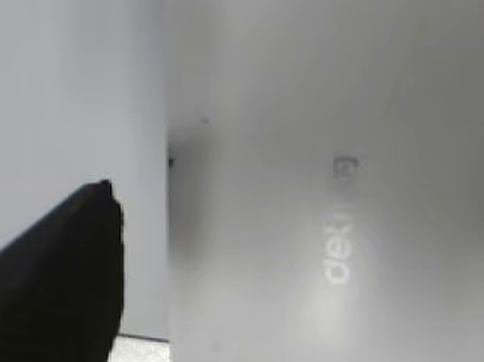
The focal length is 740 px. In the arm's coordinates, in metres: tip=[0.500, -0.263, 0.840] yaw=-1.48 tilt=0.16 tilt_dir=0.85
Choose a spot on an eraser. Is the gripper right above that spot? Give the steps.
Eraser: pixel (358, 147)
Going straight down, the gripper lands at: (330, 221)
Offset right in the picture ≈ 0.004 m
Offset up in the picture ≈ 0.013 m
Picture right, in the arm's axes = (cos(yaw), sin(yaw)) = (cos(-1.48), sin(-1.48)) = (0.091, -0.996)
Picture up, in the arm's axes = (-sin(yaw), cos(yaw)) = (0.996, 0.091)
Move = offset right × picture right + offset up × picture up = 0.004 × (0.091, -0.996) + 0.013 × (0.996, 0.091) = (0.013, -0.003) m
New position = tip + move = (0.500, -0.263) + (0.013, -0.003) = (0.513, -0.266) m
Length of the move = √(0.013² + (-0.003)²) = 0.013 m
Lined up (within 0.02 m)? 0.013 < 0.02, so yes
